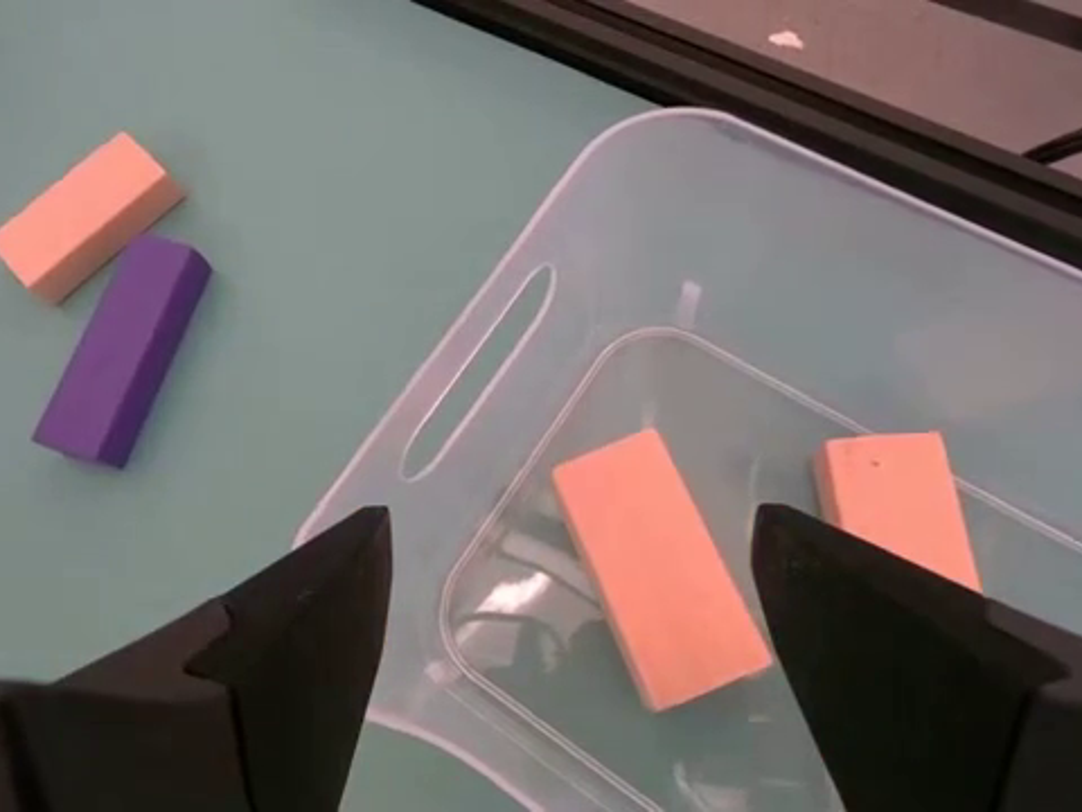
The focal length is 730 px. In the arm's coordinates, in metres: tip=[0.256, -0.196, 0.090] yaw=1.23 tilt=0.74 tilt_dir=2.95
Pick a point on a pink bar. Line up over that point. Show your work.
Pink bar: at (89, 215)
Where the gripper would land: (584, 604)
Error right in the image ≈ -0.162 m
Error up in the image ≈ 0.129 m
Image right, in the arm's axes = (cos(yaw), sin(yaw)) = (cos(1.23), sin(1.23)) = (0.334, 0.942)
Image up, in the arm's axes = (-sin(yaw), cos(yaw)) = (-0.942, 0.334)
Move = error right * image right + error up * image up = -0.162 * (0.334, 0.942) + 0.129 * (-0.942, 0.334) = (-0.176, -0.110) m
New position = tip + move = (0.256, -0.196) + (-0.176, -0.110) = (0.080, -0.306) m
Distance to move = sqrt((-0.176)^2 + (-0.110)^2) = 0.208 m
Lined up before moving (within 0.02 m)? 0.208 >= 0.02, so no
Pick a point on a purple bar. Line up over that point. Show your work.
Purple bar: at (125, 350)
Where the gripper would land: (584, 604)
Error right in the image ≈ -0.140 m
Error up in the image ≈ 0.078 m
Image right, in the arm's axes = (cos(yaw), sin(yaw)) = (cos(1.23), sin(1.23)) = (0.334, 0.942)
Image up, in the arm's axes = (-sin(yaw), cos(yaw)) = (-0.942, 0.334)
Move = error right * image right + error up * image up = -0.140 * (0.334, 0.942) + 0.078 * (-0.942, 0.334) = (-0.120, -0.106) m
New position = tip + move = (0.256, -0.196) + (-0.120, -0.106) = (0.136, -0.302) m
Distance to move = sqrt((-0.120)^2 + (-0.106)^2) = 0.160 m
Lined up before moving (within 0.02 m)? 0.160 >= 0.02, so no
